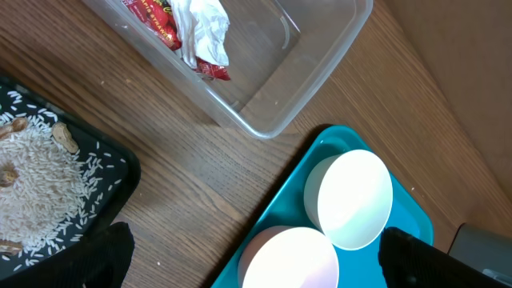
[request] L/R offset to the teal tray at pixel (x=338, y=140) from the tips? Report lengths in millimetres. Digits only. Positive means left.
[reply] -110
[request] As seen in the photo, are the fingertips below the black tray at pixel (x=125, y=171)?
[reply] Yes
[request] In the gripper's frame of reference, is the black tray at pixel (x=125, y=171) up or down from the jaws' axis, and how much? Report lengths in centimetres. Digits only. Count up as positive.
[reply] -5.7
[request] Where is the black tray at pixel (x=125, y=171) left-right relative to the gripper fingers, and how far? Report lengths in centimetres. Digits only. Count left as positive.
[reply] 12.2
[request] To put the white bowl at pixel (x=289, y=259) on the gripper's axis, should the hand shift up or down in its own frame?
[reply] down
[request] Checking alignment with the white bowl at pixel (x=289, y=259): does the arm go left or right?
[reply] right
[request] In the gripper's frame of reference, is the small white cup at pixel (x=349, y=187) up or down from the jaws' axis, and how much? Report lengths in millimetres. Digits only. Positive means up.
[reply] -130
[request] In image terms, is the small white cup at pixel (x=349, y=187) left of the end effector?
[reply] No
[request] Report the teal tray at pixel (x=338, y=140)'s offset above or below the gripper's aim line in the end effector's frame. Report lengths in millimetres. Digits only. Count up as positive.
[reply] -77
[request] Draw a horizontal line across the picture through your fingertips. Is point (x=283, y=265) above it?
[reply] No
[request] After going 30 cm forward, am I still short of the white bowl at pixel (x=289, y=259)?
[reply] No
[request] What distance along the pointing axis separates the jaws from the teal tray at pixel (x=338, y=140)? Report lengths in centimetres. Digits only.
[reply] 24.6
